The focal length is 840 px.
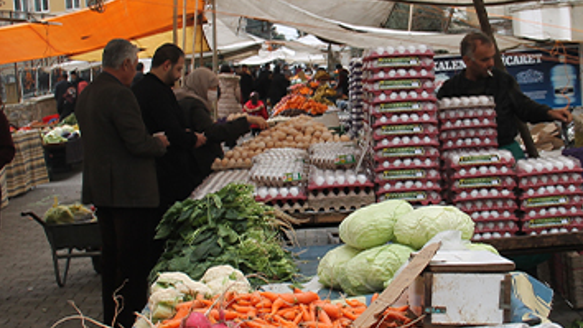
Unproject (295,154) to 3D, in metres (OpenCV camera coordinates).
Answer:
(0.05, -0.10, 8.64)

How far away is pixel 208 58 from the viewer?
31.0 m

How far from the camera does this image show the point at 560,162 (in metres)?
6.37

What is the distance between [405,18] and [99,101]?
90.1 ft

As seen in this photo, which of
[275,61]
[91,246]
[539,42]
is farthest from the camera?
[275,61]

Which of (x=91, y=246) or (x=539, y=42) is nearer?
(x=91, y=246)

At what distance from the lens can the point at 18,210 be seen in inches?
573

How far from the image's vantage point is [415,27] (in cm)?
3034

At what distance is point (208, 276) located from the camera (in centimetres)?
481

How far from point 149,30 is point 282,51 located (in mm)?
23616

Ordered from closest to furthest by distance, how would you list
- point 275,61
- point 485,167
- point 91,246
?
point 485,167
point 91,246
point 275,61

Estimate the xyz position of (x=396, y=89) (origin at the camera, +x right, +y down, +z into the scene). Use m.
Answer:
(0.84, -0.59, 6.65)

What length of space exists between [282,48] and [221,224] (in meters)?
36.4

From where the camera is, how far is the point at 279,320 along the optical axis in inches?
158

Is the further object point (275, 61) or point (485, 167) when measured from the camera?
point (275, 61)

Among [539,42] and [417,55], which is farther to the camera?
[539,42]

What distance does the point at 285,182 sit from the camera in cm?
702

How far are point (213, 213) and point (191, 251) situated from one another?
374 millimetres

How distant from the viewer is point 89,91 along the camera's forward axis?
20.7 feet

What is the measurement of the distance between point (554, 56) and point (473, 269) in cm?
2045

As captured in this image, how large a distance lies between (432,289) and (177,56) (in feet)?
13.1

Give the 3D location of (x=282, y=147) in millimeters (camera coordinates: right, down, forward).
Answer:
(-91, -187, 9794)

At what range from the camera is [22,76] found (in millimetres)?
45318
